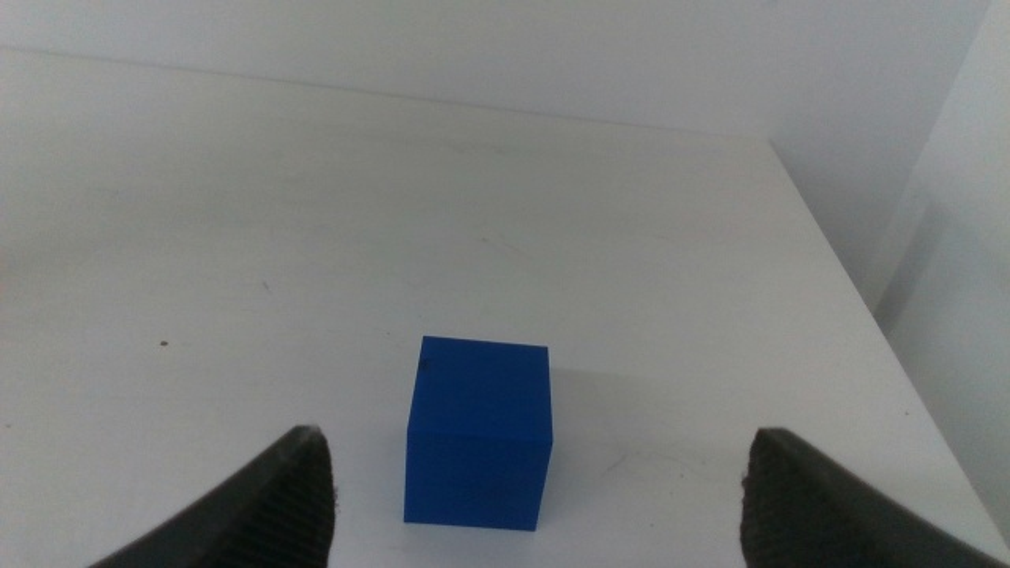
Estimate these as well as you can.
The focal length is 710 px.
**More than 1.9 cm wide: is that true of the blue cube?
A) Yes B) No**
A

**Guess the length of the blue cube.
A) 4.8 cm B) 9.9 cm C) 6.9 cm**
C

